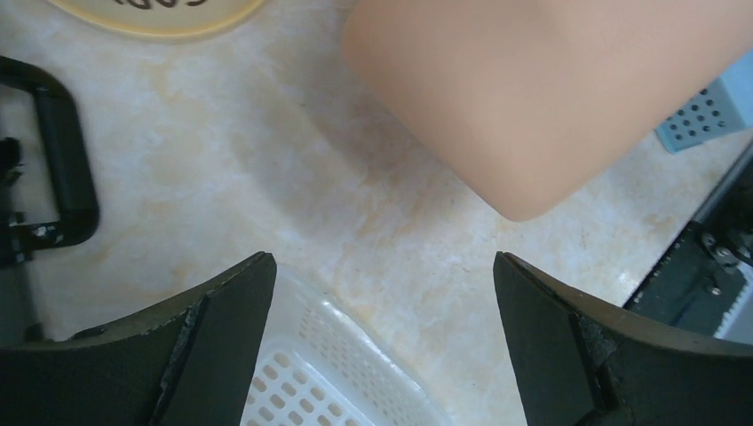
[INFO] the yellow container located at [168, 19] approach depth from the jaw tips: 23 cm
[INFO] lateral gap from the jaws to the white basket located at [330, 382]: Left: 3 cm
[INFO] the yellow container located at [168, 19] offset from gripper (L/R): Left: 17 cm
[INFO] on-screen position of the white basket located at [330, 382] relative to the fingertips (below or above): Below
